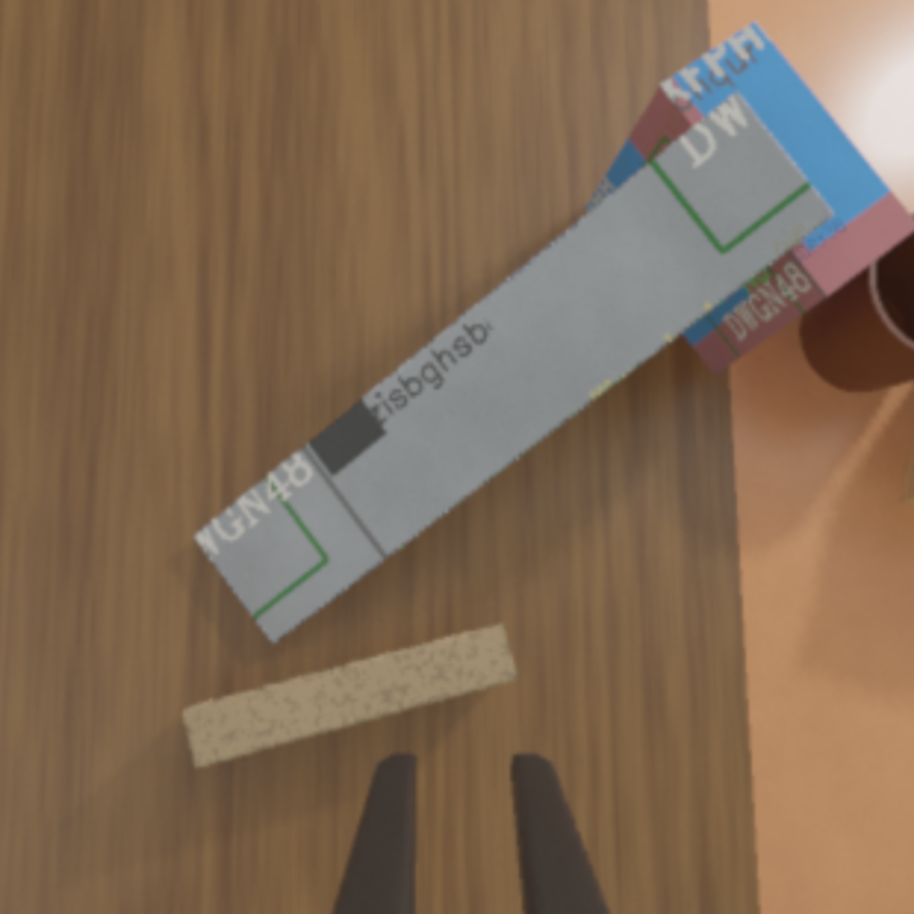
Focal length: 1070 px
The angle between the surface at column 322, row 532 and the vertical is 65 deg.
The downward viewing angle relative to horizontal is 76 deg.
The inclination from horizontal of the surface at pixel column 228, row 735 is 0 deg.
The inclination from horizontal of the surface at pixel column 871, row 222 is 0 deg.
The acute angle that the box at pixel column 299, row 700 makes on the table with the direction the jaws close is 15 deg.
